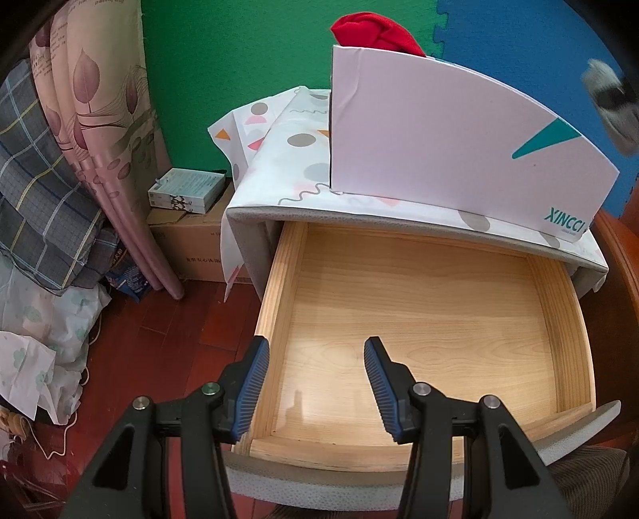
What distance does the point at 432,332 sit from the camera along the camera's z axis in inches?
10.32

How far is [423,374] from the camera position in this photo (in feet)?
0.771

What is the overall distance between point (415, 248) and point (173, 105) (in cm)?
62.8

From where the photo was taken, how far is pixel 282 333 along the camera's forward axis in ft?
0.770

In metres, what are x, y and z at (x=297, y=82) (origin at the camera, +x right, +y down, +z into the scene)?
(-0.039, -0.409, 0.402)

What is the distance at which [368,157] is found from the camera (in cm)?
15.8

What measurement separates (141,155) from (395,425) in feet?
2.041

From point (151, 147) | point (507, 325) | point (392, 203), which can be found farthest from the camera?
point (151, 147)

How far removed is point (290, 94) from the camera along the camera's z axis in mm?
378

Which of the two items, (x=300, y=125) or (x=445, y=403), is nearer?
(x=445, y=403)

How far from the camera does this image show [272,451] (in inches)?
5.42

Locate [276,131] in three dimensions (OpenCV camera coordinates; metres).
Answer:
(-0.048, -0.176, 0.260)

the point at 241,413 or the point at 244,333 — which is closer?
the point at 241,413

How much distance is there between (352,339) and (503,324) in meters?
0.217

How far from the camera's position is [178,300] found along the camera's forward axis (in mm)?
654

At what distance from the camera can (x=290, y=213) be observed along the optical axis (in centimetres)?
18.0

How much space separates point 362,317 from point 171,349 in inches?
22.00

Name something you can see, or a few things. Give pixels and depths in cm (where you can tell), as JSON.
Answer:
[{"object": "patterned cloth", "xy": [288, 147], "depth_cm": 23.4}, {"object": "curtain", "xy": [100, 132]}, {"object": "small box", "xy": [185, 194], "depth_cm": 50.9}, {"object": "wooden drawer", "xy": [279, 279], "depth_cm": 22.2}]
